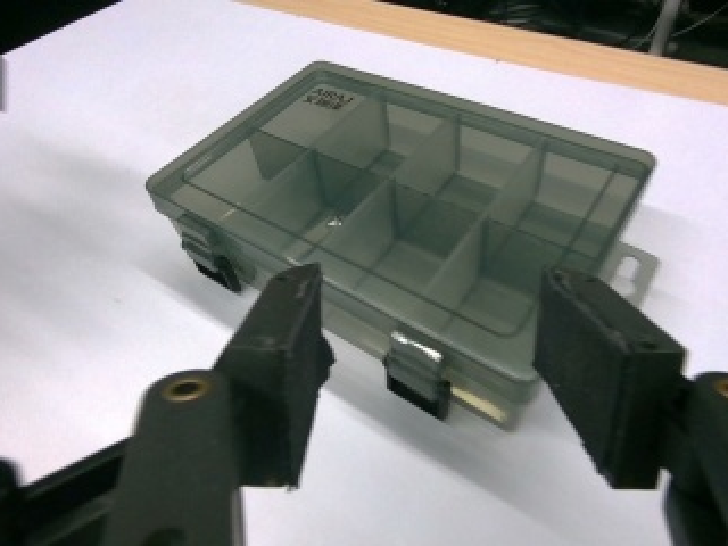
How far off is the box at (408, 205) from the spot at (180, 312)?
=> 12.2 cm
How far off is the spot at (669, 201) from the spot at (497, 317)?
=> 12.3 cm
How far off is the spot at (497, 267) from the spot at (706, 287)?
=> 9.6 cm
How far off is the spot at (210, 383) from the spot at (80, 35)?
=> 53.0 cm
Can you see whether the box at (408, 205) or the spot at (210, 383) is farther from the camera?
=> the box at (408, 205)
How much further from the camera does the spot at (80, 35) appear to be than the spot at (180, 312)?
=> 22.7 cm
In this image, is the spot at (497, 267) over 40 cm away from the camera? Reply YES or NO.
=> NO
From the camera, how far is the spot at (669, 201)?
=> 25.5 cm
